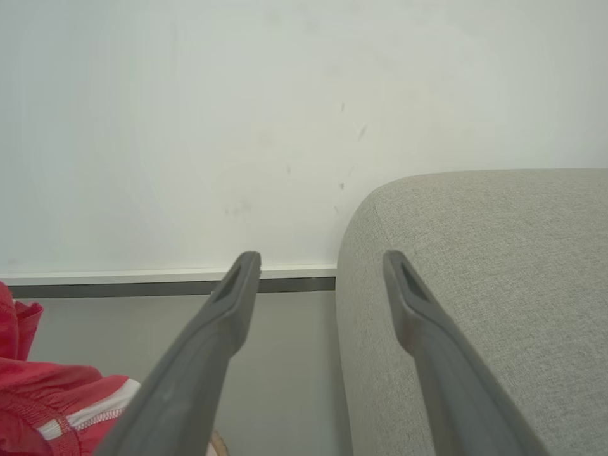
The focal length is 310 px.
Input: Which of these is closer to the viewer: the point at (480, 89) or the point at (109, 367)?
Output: the point at (480, 89)
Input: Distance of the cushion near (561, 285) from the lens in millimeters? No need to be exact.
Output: 190 mm
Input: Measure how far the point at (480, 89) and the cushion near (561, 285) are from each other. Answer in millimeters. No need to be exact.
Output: 374 mm
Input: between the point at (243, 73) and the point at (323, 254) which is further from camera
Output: the point at (323, 254)
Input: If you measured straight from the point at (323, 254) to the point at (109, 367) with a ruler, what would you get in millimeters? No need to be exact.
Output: 432 mm
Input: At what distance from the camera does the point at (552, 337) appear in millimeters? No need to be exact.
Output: 162 mm
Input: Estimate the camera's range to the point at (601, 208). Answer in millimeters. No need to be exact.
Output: 261 mm
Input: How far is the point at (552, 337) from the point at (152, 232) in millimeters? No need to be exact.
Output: 619 mm
